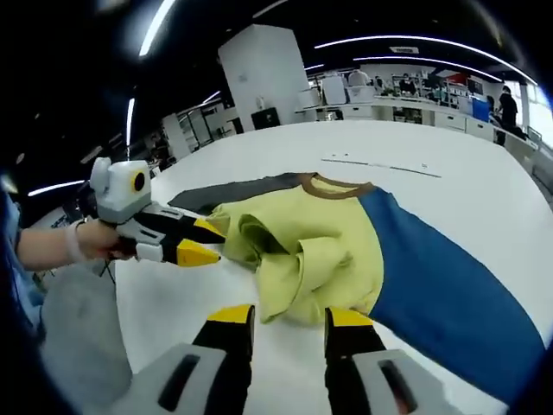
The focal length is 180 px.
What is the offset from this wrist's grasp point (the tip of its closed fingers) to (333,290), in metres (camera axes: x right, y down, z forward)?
(0.031, 0.007, 0.028)

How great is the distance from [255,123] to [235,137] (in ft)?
4.421

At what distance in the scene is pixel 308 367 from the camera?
113mm

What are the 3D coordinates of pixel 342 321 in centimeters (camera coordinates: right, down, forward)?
(2.9, 5.2, 8.3)

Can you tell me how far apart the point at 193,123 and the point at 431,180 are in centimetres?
639.1

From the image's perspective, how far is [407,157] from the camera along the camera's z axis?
354 millimetres

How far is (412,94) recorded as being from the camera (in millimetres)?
3160

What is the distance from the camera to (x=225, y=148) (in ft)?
3.341

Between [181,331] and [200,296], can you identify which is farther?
[200,296]

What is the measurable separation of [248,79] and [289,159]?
109.95 inches

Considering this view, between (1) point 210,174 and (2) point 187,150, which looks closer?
(1) point 210,174

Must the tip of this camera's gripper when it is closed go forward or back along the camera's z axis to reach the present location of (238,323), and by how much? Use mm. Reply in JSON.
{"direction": "back", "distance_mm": 46}

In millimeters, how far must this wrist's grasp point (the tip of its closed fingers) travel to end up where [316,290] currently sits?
34

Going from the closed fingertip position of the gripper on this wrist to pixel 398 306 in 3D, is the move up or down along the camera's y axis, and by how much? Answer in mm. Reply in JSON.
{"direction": "down", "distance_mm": 20}

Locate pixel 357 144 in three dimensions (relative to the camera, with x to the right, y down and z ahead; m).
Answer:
(0.211, -0.232, 0.483)

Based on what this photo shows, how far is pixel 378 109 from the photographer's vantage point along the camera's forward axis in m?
1.808

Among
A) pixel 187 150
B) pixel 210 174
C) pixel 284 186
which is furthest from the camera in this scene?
pixel 187 150

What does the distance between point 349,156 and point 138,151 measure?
6.153 m

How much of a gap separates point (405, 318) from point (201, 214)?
400mm

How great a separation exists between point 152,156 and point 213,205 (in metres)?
5.815

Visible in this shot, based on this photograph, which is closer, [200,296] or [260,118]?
[200,296]

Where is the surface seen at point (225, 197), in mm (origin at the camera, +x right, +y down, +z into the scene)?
(-143, -57, 403)

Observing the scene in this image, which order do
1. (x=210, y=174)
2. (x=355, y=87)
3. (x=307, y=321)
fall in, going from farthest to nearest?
(x=355, y=87) > (x=210, y=174) > (x=307, y=321)

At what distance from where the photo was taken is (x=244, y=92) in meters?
2.415

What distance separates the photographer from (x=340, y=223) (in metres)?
0.235

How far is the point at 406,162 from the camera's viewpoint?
33.2cm

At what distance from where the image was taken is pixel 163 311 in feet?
0.607
